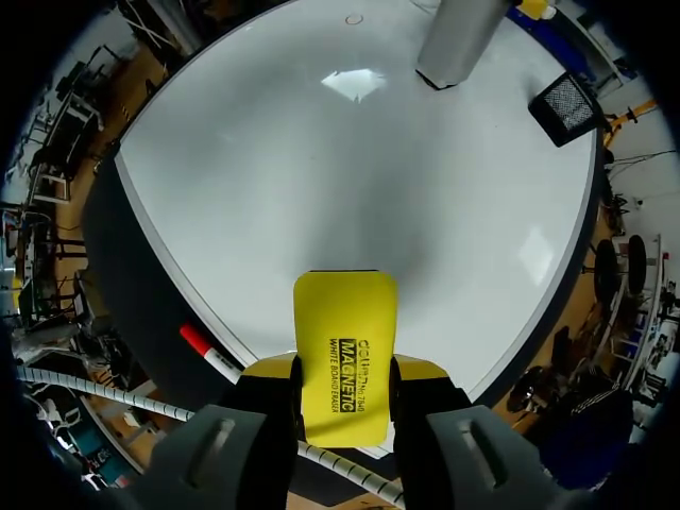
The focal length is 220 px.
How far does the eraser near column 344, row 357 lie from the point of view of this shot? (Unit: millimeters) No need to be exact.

The depth is 101 millimetres.

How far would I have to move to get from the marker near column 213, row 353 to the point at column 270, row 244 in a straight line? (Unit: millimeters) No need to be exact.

That's roughly 121 millimetres.

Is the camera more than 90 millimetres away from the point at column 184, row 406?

Yep

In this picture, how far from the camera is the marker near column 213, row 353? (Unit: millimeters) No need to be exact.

Its depth is about 174 millimetres.

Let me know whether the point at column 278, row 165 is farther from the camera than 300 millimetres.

Nope

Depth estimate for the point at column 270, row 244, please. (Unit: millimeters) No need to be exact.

The camera is 175 millimetres from the point at column 270, row 244.

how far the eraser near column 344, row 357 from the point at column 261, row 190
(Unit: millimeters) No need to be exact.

Close to 147 millimetres.

